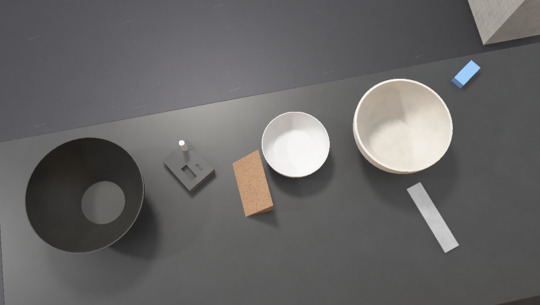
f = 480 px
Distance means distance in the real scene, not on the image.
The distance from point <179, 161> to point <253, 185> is 6.0 inches.
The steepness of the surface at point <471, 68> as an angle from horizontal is 0°.
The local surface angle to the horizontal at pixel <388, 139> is 0°.
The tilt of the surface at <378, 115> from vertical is 46°.
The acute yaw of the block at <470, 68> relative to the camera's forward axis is 44°.
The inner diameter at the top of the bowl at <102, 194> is 8.0 inches.
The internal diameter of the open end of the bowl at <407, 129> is 6.8 inches.
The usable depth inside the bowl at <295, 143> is 1.7 inches.
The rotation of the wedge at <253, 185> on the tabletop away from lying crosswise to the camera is 75°.
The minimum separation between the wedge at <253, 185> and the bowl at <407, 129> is 7.1 inches.
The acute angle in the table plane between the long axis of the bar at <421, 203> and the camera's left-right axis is 62°.
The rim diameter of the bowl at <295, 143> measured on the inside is 5.0 inches.
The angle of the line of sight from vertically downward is 15°.
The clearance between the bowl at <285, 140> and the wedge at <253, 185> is 0.3 inches.
